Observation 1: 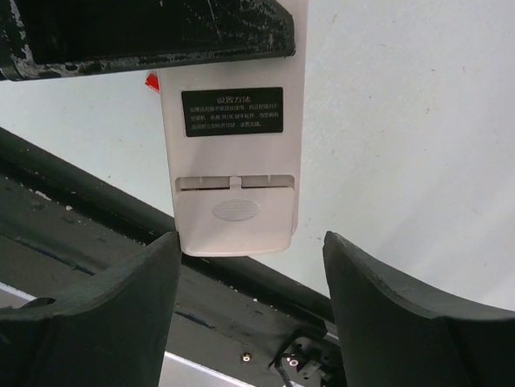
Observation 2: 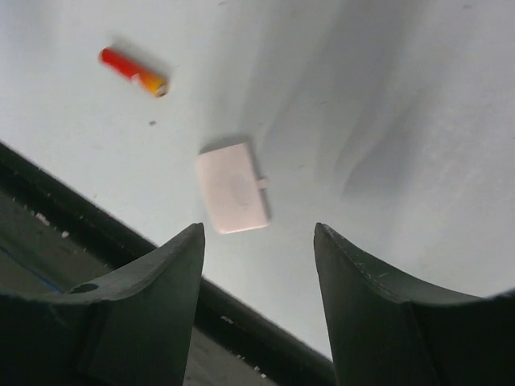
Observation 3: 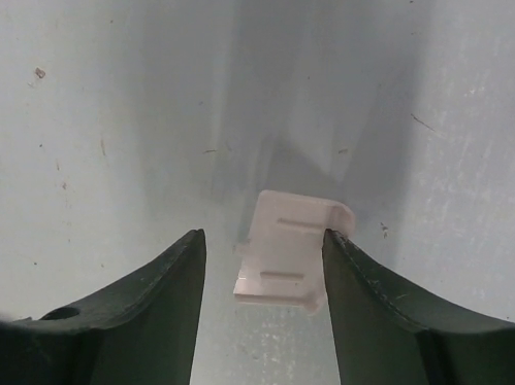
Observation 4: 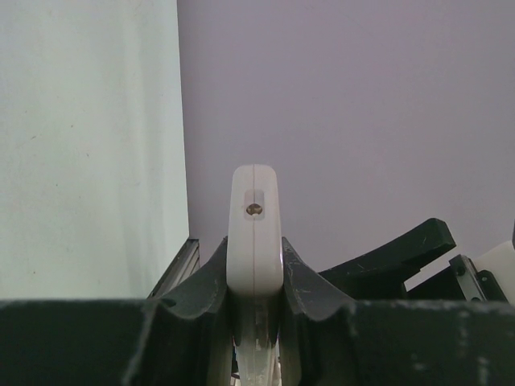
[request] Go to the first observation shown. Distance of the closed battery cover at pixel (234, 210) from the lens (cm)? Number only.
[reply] 14.2
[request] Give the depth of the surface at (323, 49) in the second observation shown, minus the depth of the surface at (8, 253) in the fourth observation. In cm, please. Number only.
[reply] -5.5
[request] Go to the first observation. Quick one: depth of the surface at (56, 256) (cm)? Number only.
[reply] 34.1
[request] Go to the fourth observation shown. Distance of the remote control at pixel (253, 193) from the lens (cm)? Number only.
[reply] 11.1
